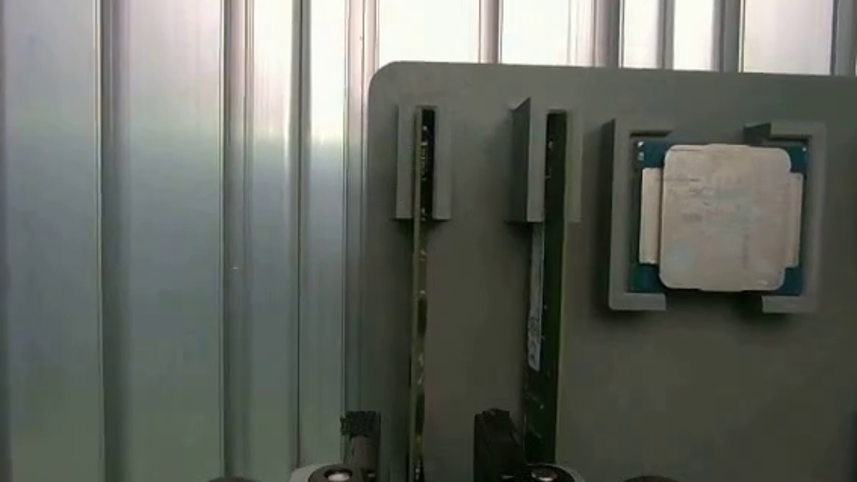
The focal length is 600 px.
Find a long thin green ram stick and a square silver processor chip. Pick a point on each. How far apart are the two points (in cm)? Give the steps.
Long thin green ram stick: pixel (419, 334), depth ≈ 17.2 cm
Square silver processor chip: pixel (718, 219), depth ≈ 17.5 cm
Gap across the image ≈ 9.5 cm
Depth gap = 17.5 − 17.2 = 0.3 cm
Total distance = √(gap across the image² + depth gap²) = √(9.5² + 0.3²) = 9.5 cm
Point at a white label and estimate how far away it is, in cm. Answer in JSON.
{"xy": [537, 318], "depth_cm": 17.7}
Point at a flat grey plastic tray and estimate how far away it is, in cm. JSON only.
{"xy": [673, 408], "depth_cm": 19.0}
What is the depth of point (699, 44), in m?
0.194
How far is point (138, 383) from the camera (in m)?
0.195
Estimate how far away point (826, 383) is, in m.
0.191
